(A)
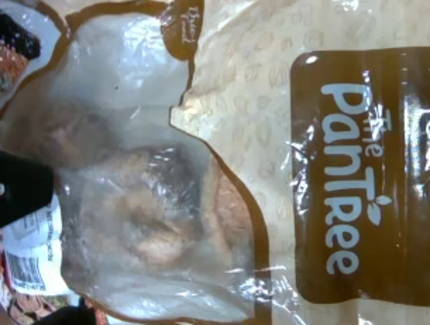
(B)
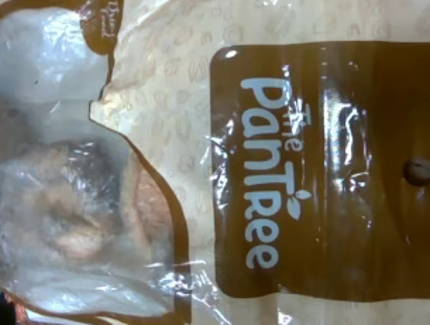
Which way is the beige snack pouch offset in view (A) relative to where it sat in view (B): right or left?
right

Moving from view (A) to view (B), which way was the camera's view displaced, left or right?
right

